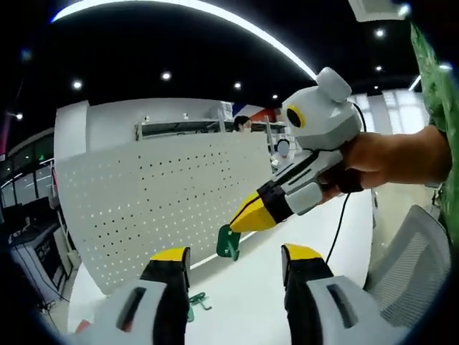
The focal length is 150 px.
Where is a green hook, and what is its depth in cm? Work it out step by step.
Pixel: (229, 243)
Endpoints: (217, 241), (239, 243)
Apparent span = sqrt((239 - 217)^2 + (243 - 241)^2) = 22 px
Actual span ≈ 2.5 cm
Distance from the camera = focal length * actual span / apparent span = 150 * 2.5 / 22 = 17.0 cm
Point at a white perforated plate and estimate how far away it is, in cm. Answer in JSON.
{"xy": [165, 201], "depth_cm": 34.5}
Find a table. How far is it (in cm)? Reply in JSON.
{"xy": [251, 302], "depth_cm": 22.9}
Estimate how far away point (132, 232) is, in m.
0.284
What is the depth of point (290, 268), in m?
0.075
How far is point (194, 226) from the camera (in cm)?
39.3
